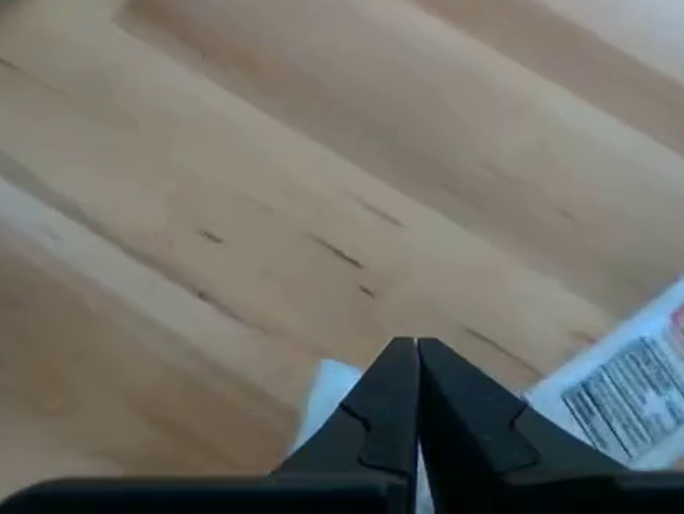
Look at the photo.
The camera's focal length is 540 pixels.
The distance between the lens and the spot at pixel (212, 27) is 136 mm.
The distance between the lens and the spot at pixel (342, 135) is 131 mm.
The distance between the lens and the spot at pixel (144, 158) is 133 mm.
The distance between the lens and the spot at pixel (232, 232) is 129 mm.
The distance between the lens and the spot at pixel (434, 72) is 132 mm.
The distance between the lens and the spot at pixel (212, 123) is 133 mm.
